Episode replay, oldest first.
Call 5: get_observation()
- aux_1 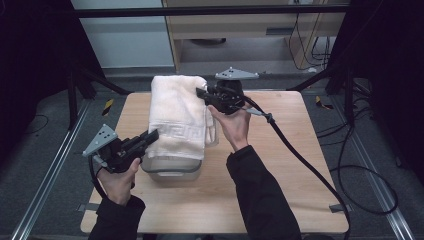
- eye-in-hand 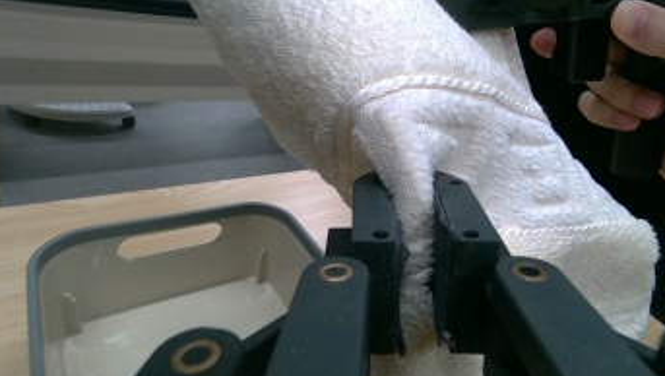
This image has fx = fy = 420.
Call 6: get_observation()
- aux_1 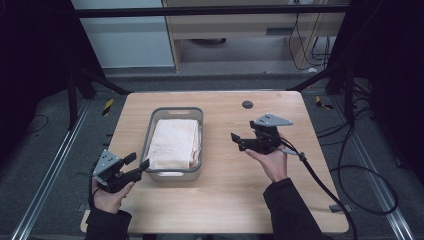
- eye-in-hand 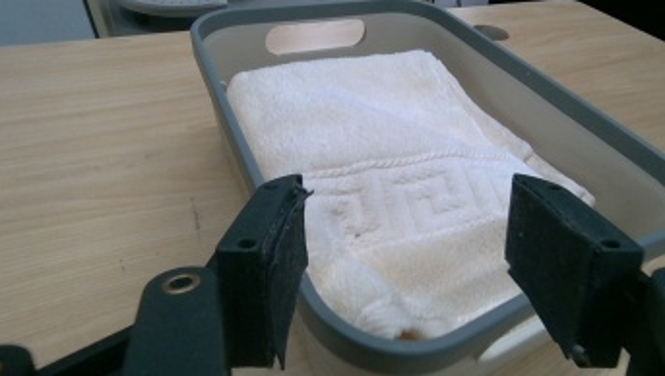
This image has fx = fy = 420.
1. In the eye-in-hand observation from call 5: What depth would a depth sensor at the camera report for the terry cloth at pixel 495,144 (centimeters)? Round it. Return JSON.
{"result_cm": 12}
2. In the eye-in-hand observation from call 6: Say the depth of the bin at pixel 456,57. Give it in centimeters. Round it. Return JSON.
{"result_cm": 32}
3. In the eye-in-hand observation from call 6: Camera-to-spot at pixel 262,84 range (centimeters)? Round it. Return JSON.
{"result_cm": 27}
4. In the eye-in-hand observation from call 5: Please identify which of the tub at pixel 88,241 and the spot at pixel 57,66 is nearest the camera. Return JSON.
{"result": "tub at pixel 88,241"}
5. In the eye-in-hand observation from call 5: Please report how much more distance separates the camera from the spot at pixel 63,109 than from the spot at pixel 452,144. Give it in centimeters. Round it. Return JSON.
{"result_cm": 161}
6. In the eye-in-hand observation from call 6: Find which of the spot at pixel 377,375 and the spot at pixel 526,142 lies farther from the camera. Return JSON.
{"result": "spot at pixel 526,142"}
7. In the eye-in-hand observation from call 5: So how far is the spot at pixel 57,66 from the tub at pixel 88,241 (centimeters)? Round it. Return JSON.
{"result_cm": 116}
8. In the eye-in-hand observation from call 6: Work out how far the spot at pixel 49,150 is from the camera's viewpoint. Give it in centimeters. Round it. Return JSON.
{"result_cm": 32}
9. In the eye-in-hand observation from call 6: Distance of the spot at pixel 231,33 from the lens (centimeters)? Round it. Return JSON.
{"result_cm": 30}
